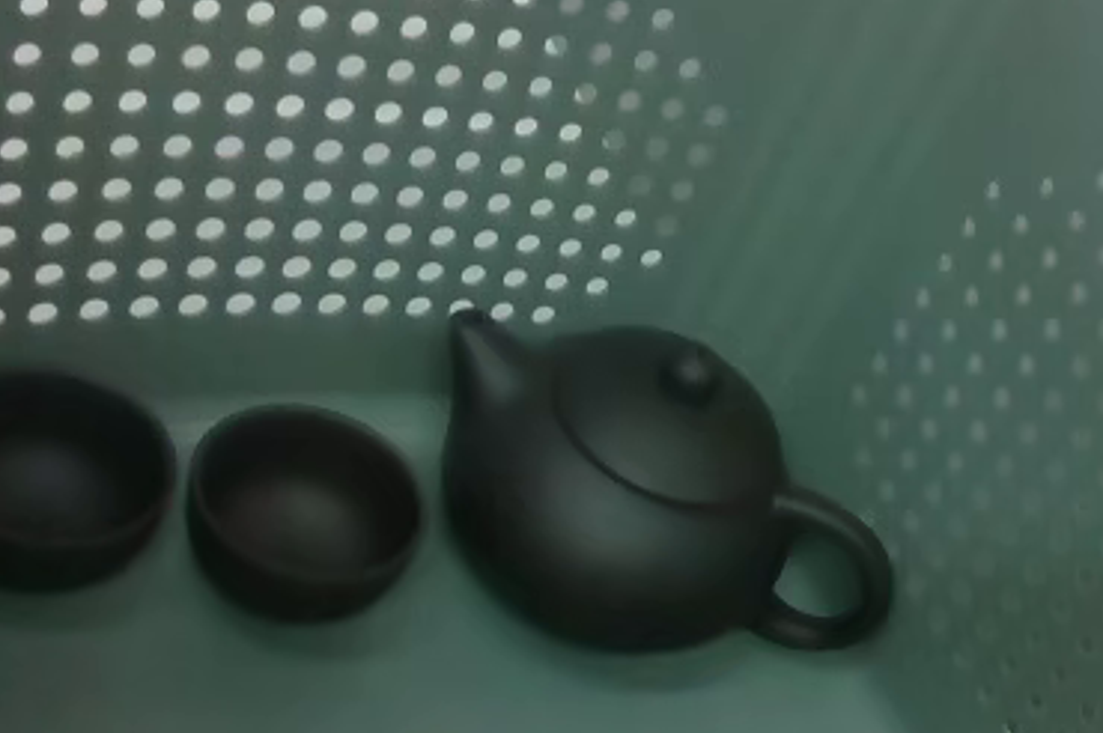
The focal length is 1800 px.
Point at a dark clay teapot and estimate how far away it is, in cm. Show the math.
Pixel: (636, 493)
Edges: (446, 478), (815, 499)
Size in the image = sqrt((815 - 446)**2 + (499 - 478)**2) = 370 px
True size ~ 8.1 cm
Distance = focal length * true size / size in the image = 1800 * 8.1 / 370 = 39.4 cm
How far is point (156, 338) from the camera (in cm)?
37.5
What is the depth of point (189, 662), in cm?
35.6
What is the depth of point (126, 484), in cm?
36.5
